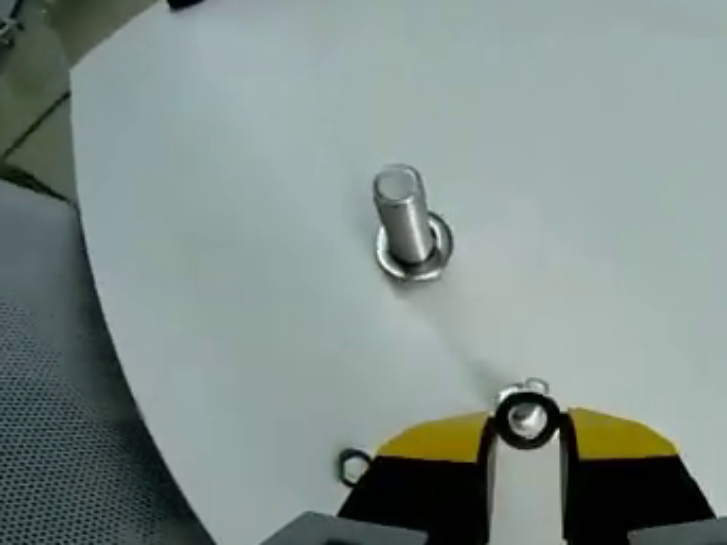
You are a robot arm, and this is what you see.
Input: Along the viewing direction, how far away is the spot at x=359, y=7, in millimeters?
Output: It's 314 mm away.
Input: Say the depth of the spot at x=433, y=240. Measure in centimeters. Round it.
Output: That's 20 cm.
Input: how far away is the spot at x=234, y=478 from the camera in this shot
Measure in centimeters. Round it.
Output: I'd estimate 20 cm.
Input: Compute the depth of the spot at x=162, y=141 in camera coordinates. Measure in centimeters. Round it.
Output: That's 30 cm.
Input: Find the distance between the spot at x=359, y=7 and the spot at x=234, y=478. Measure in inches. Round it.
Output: The distance is about 13 in.
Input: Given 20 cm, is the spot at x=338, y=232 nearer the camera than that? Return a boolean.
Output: False
